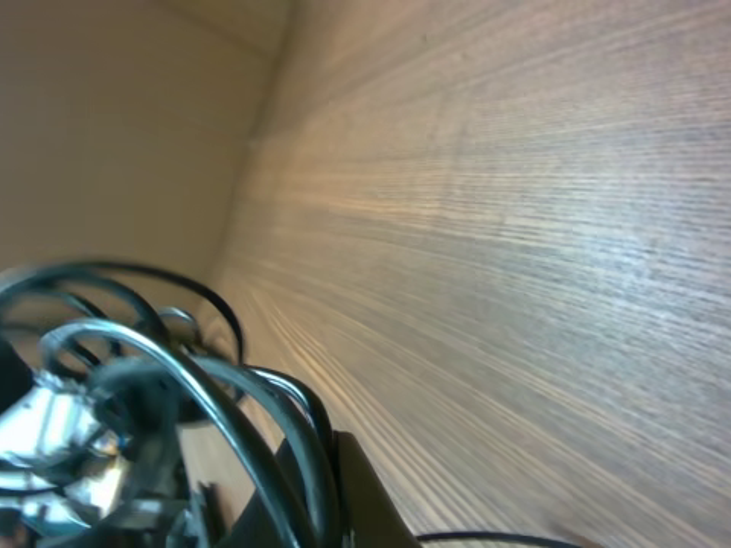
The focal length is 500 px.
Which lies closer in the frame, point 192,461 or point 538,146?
point 538,146

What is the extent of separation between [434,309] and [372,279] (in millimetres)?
86

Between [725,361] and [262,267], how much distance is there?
530 millimetres

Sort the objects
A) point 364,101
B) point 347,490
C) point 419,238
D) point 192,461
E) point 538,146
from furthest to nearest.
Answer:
point 192,461 → point 364,101 → point 419,238 → point 538,146 → point 347,490

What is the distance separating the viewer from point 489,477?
0.242 metres

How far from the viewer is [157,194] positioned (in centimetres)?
84.9

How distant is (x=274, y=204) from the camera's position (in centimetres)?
66.2

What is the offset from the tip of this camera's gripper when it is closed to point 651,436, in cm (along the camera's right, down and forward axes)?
(11.1, 2.4, 9.2)

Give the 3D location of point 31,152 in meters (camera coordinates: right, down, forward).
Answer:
(-0.538, -0.195, 0.746)

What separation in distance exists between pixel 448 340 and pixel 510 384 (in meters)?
0.054

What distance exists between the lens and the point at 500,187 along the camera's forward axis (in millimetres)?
291

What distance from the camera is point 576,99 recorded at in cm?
25.9

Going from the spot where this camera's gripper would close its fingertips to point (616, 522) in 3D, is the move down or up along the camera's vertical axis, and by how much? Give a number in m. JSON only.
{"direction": "down", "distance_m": 0.057}

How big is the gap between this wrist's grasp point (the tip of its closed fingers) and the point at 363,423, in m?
0.260

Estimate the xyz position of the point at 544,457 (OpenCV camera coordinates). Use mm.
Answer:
(77, 79, 220)

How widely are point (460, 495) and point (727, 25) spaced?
0.770 feet

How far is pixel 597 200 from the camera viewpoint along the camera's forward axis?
0.233m

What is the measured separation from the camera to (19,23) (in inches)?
27.69

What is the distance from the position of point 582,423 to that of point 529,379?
0.109 ft

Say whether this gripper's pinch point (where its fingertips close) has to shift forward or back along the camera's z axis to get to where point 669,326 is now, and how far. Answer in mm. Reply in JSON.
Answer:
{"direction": "forward", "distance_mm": 97}

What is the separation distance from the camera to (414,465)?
0.289m

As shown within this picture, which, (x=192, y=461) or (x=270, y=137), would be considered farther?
(x=270, y=137)

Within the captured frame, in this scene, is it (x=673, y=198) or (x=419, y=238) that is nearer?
(x=673, y=198)

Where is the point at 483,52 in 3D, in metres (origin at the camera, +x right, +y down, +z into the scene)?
(0.079, -0.150, 0.340)

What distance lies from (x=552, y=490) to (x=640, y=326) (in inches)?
3.03

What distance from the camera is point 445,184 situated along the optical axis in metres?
0.337

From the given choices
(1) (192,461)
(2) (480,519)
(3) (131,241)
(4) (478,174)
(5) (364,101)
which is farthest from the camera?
(3) (131,241)
